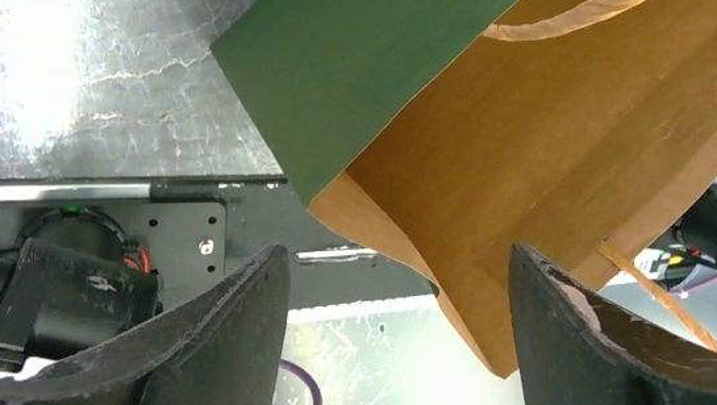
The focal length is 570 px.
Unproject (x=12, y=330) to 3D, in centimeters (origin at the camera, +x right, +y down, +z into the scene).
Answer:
(-15.1, 5.6, 26.3)

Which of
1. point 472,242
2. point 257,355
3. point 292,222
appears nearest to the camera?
point 257,355

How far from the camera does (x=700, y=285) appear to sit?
680 millimetres

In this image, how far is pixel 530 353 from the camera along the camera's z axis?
0.386 feet

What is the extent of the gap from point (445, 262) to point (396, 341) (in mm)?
298

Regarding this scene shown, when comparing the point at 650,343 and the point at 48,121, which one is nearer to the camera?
the point at 650,343

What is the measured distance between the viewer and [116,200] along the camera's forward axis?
40.5 centimetres

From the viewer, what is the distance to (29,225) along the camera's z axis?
0.380 meters

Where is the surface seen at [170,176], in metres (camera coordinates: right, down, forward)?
(-0.132, -0.019, 0.414)

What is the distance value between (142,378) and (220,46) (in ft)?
1.056

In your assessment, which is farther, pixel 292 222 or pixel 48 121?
pixel 292 222

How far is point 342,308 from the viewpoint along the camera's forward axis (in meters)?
0.506

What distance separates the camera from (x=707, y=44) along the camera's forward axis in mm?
236

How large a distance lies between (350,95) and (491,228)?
0.108m

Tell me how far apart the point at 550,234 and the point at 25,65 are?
32.2 cm

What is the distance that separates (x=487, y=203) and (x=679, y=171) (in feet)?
0.279

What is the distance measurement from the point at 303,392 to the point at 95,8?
0.357m

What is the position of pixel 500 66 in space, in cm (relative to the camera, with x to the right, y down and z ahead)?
(8.0, -7.7, 31.2)

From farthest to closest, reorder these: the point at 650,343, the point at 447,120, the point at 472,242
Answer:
1. the point at 447,120
2. the point at 472,242
3. the point at 650,343

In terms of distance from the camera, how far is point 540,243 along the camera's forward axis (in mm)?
232

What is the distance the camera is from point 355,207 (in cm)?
19.7

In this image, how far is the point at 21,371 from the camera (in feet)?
0.868

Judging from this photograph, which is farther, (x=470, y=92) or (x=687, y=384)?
(x=470, y=92)
